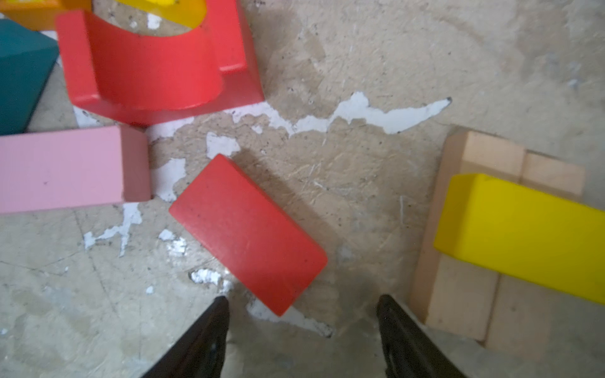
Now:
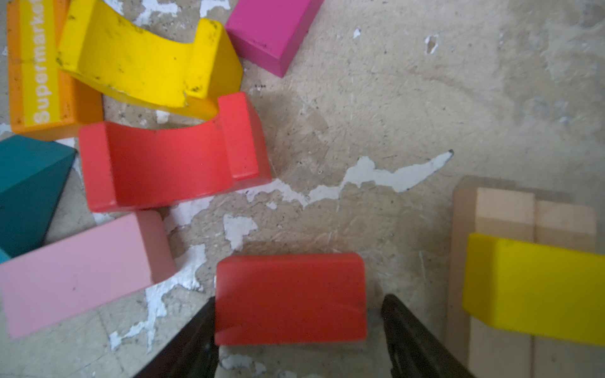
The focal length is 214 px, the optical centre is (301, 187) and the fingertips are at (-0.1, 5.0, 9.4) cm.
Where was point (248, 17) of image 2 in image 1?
out of view
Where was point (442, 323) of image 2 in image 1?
[412, 267]
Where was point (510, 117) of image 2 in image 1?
[517, 73]
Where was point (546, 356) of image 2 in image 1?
[507, 305]
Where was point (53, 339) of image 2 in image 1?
[28, 230]
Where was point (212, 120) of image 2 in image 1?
[201, 24]
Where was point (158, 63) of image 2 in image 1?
out of view
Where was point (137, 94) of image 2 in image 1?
out of view
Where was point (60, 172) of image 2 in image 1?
[43, 64]
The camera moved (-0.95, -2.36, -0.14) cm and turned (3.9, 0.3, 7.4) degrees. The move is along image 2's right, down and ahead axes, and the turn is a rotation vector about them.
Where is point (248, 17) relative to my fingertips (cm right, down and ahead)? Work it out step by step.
Match in image 1: out of view, so can't triangulate
Depth by eye ≈ 9.3 cm
Right of the camera ≈ -2.3 cm
Down from the camera ≈ -6.9 cm
From the fingertips = (right, down, depth) − fingertips = (-2.3, -6.9, 9.3) − (-0.1, 5.0, 9.4) = (-2.2, -11.9, -0.1) cm
Between the fingers? no
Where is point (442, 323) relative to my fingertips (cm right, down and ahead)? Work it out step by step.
Match in image 1: (412, 267)
Lens distortion: small
Without the rotation = (412, 267) rotated by (-3.9, -0.3, -7.4) degrees = (424, 268)
Disparity in y = 268 − 323 = -55 px
Pixels from centre = 268 − 187 = 81 px
Depth = (focal length × move down − pixels from centre × move ahead) ÷ disparity = (214 × (-2.36) − 81 × (-0.14)) ÷ (-55) = (-505.04 − (-11.34)) ÷ (-55) = -493.7 ÷ (-55) = 9.0 cm
Right of the camera ≈ 5.9 cm
Down from the camera ≈ 5.3 cm
From the fingertips = (right, down, depth) − fingertips = (5.9, 5.3, 9.0) − (-0.1, 5.0, 9.4) = (6.0, 0.3, -0.4) cm
Between the fingers? no
